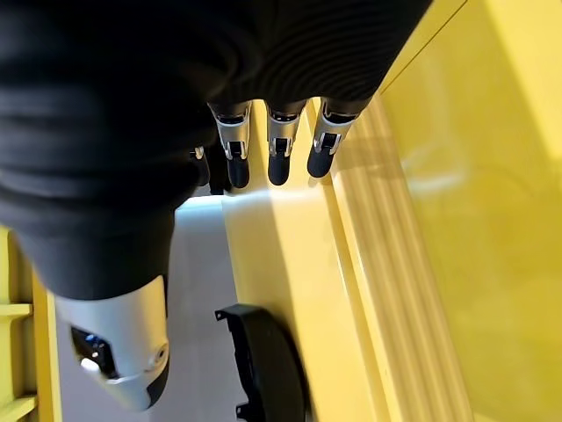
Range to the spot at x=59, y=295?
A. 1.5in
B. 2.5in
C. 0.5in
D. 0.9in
B.
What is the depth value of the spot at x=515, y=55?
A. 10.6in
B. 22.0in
A.
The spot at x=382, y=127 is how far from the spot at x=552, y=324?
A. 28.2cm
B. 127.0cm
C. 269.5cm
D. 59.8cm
A.
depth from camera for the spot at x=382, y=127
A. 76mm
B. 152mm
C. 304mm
B.
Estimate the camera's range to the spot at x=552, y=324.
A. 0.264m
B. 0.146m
A.
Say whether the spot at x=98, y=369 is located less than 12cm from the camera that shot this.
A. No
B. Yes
B.
